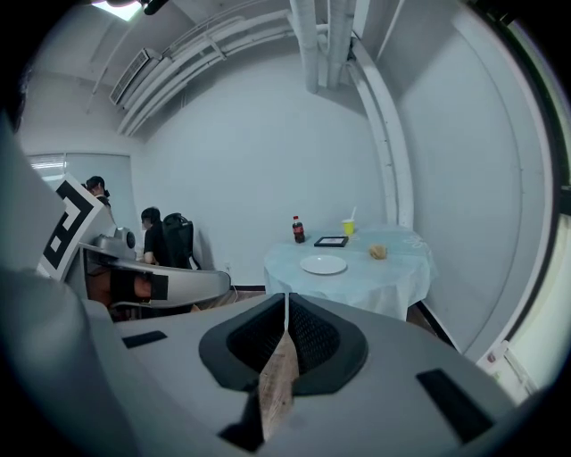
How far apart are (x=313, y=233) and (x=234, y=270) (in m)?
1.150

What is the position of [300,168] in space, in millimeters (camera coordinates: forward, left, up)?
(1161, -124, 552)

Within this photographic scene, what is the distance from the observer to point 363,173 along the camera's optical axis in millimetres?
1056

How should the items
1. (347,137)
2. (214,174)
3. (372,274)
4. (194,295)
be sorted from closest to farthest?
(194,295), (372,274), (347,137), (214,174)

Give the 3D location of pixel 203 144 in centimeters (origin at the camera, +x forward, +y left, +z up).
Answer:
(128.4, 96.6, 99.3)

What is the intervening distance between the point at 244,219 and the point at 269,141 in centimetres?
81.7

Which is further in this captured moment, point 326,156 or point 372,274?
point 326,156

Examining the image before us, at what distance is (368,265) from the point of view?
0.404m

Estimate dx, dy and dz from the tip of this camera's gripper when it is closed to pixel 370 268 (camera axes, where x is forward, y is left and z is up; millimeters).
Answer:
(283, -280, -74)

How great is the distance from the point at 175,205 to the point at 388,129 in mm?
2377

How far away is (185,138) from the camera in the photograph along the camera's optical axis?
1313mm

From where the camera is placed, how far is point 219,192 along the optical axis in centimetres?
137.7

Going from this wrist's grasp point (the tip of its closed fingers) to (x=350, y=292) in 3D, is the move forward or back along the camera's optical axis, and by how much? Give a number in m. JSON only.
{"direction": "forward", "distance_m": 0.210}

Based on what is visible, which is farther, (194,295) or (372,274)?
(372,274)

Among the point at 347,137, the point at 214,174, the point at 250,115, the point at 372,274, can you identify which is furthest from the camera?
the point at 214,174

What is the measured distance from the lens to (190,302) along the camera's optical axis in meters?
0.087

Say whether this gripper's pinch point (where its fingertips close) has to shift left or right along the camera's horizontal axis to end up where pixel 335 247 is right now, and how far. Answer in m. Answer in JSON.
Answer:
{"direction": "right", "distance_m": 0.237}

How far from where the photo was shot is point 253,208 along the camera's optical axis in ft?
4.396

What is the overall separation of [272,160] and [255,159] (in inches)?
6.93

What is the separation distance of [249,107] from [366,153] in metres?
1.250

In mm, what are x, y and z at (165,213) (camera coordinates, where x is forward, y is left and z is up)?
(1654, 1848, 234)

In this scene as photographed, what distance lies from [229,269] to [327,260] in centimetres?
144.5

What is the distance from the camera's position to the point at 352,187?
3.620 feet

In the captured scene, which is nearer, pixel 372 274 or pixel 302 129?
pixel 372 274

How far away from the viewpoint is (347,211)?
1156mm

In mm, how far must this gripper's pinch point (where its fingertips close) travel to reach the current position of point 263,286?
1590

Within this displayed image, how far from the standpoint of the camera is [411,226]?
611 mm
